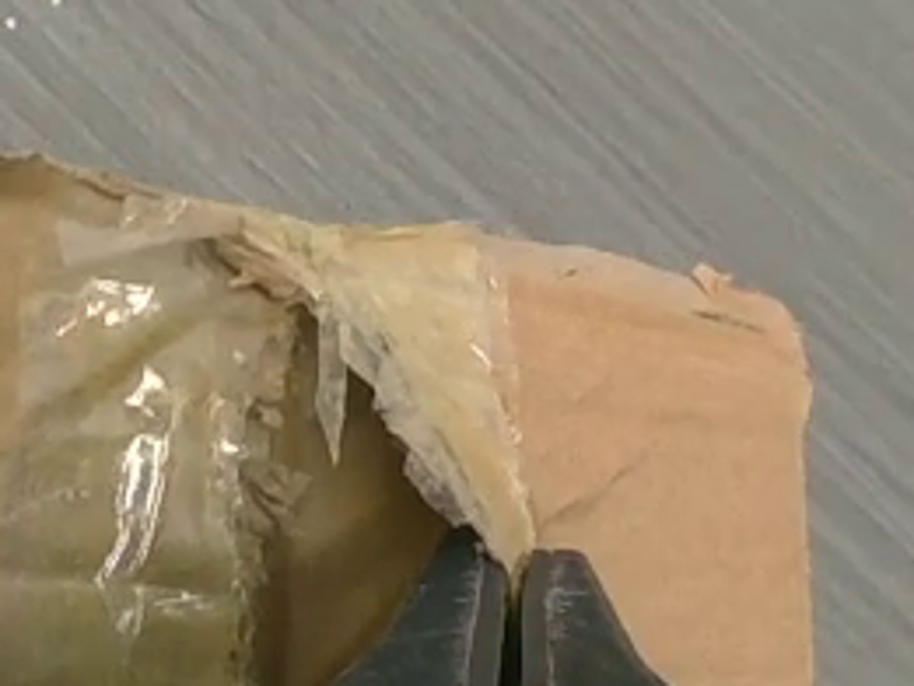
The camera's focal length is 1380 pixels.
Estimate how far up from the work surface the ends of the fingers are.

16.8 centimetres

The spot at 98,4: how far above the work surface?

0.0 centimetres

